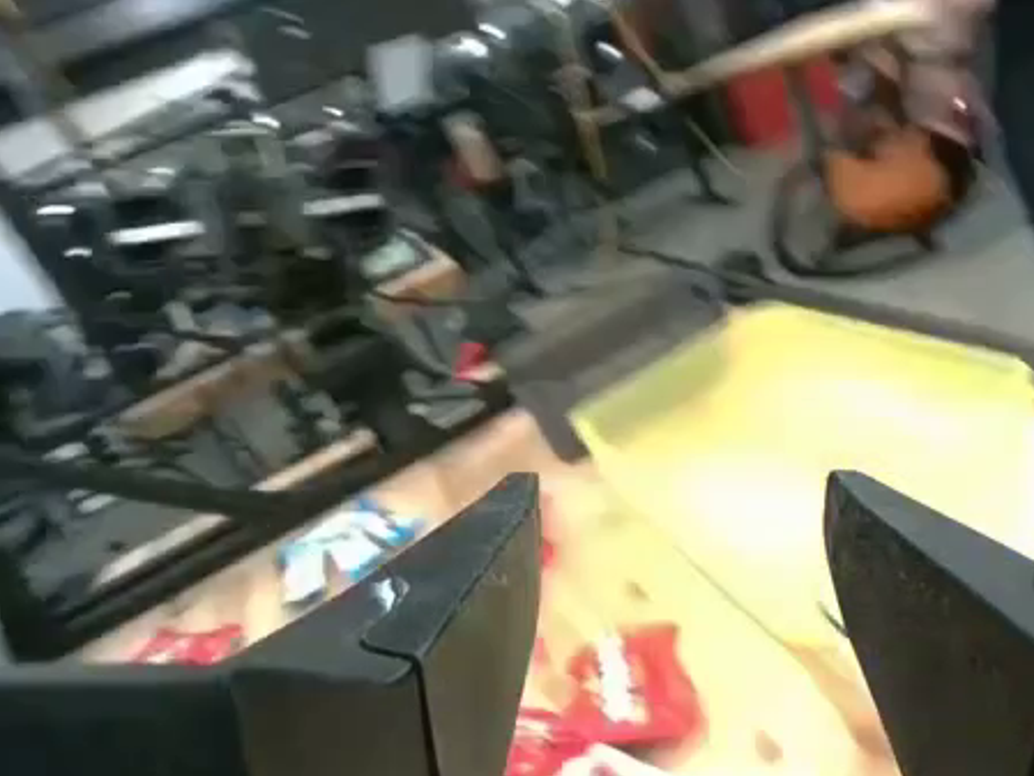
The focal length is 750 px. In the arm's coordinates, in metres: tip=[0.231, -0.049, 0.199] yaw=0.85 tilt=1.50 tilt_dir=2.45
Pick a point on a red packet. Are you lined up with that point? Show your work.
Red packet: pixel (632, 710)
Where the gripper would land if it went straight down: below the image
Gap right in the image: about -0.092 m
Gap up in the image: about 0.163 m
Image right, in the arm's axes = (cos(yaw), sin(yaw)) = (cos(0.85), sin(0.85)) = (0.660, 0.751)
Image up, in the arm's axes = (-sin(yaw), cos(yaw)) = (-0.751, 0.660)
Move = gap right * image right + gap up * image up = -0.092 * (0.660, 0.751) + 0.163 * (-0.751, 0.660) = (-0.183, 0.038) m
Goal = tip + move = (0.231, -0.049) + (-0.183, 0.038) = (0.048, -0.011) m
Distance to move = sqrt((-0.183)^2 + 0.038^2) = 0.187 m
Lined up (within 0.02 m)? 0.187 >= 0.02, so no
